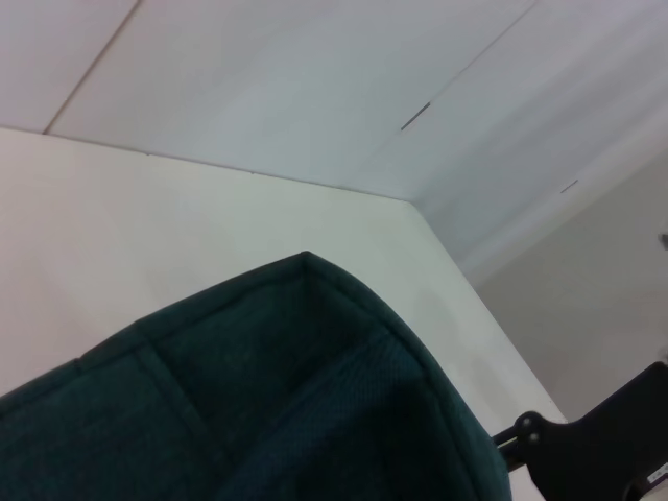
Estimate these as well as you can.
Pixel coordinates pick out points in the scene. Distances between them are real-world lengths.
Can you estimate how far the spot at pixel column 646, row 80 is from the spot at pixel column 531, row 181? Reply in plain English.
They're about 9.9 in apart.
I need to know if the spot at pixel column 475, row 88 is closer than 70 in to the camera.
Yep.
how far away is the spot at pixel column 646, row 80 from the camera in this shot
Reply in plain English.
Estimated at 40.5 in.
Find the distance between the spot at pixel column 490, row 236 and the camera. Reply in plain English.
The camera is 55.2 in from the spot at pixel column 490, row 236.
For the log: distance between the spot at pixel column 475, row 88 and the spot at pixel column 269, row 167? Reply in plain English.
I get 10.4 in.
